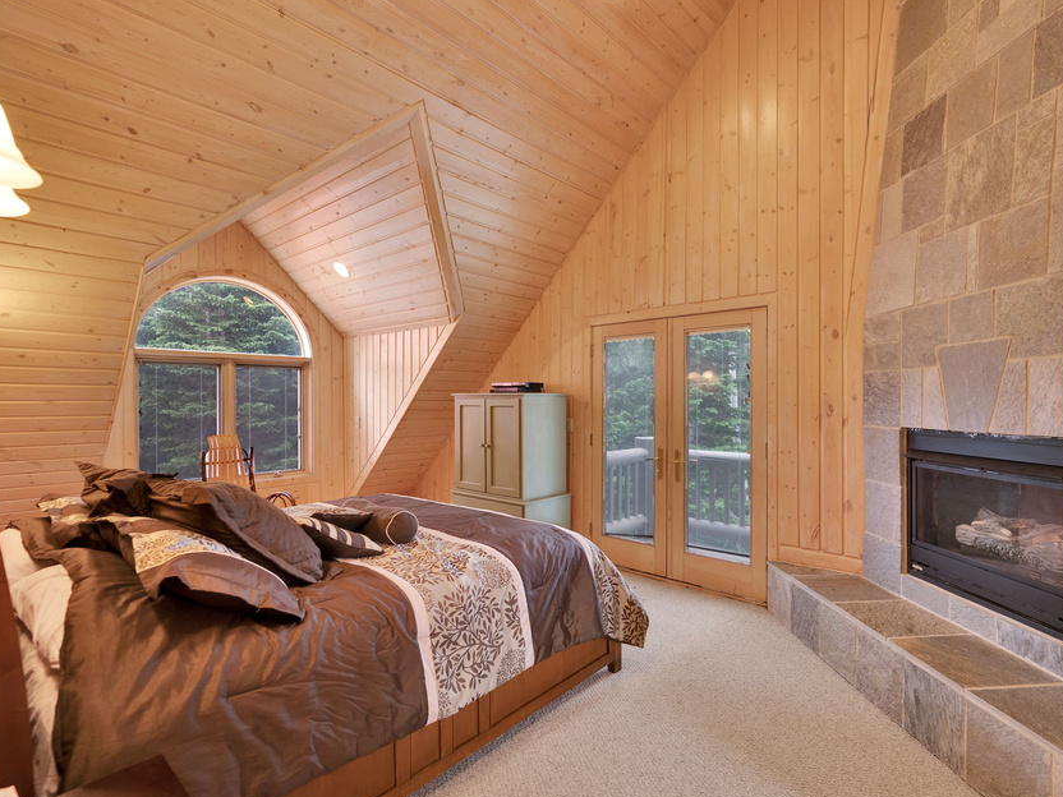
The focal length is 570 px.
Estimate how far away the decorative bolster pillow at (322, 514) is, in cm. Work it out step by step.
Edge pixels: (284, 508), (365, 523)
True size ≈ 34.3 cm
Size in the image = √((365 − 284)² + (523 − 508)²) = 82 px
Depth = focal length × true size ÷ size in the image = 570 × 34.3 ÷ 82 = 238.4 cm
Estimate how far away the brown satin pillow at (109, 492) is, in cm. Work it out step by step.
Edge pixels: (82, 489), (149, 489)
True size ≈ 22.5 cm
Size in the image = 149 − 82 = 67 px
Depth = focal length × true size ÷ size in the image = 570 × 22.5 ÷ 67 = 191.4 cm
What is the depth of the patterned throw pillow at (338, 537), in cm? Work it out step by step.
Edge pixels: (293, 519), (382, 550)
True size ≈ 35.1 cm
Size in the image = √((382 − 293)² + (550 − 519)²) = 94 px
Depth = focal length × true size ÷ size in the image = 570 × 35.1 ÷ 94 = 212.8 cm
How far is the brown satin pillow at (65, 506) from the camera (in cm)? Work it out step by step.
Edge pixels: (36, 507), (89, 508)
True size ≈ 22.3 cm
Size in the image = √((89 − 36)² + (508 − 507)²) = 53 px
Depth = focal length × true size ÷ size in the image = 570 × 22.3 ÷ 53 = 239.8 cm
